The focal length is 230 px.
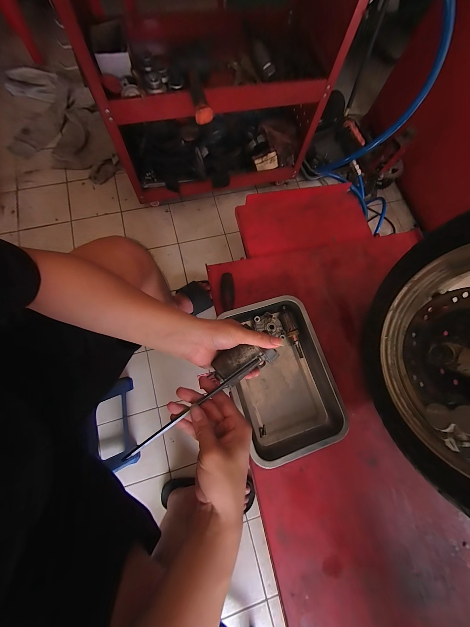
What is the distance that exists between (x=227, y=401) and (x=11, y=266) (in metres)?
0.34

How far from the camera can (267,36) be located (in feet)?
2.66

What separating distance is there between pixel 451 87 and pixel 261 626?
1.75m

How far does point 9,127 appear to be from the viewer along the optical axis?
1051 millimetres

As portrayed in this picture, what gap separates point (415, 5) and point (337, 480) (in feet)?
6.68

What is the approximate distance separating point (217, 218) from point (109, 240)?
27.42 inches

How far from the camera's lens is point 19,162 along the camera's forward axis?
3.310 feet

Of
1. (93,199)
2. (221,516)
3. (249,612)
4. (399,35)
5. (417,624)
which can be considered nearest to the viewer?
(221,516)

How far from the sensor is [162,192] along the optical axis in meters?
0.88

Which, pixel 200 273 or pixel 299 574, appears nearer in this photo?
pixel 299 574

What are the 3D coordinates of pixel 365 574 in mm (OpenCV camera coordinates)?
(247, 493, 433)

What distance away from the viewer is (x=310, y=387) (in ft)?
1.66

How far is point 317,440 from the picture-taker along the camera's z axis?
447mm

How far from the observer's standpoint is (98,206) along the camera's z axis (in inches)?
38.16

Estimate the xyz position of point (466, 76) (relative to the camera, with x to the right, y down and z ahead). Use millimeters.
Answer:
(742, -759, 736)

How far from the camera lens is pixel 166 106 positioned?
63.2cm

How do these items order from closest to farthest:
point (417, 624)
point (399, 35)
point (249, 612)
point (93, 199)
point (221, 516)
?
point (221, 516)
point (417, 624)
point (249, 612)
point (93, 199)
point (399, 35)

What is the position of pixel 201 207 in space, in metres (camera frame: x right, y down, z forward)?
(-0.151, -0.474, 1.024)

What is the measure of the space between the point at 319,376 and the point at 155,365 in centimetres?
58.4

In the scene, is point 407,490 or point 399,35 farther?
point 399,35

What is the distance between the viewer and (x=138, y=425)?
0.76 meters

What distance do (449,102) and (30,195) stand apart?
1.63 metres

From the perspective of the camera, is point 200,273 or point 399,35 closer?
point 200,273
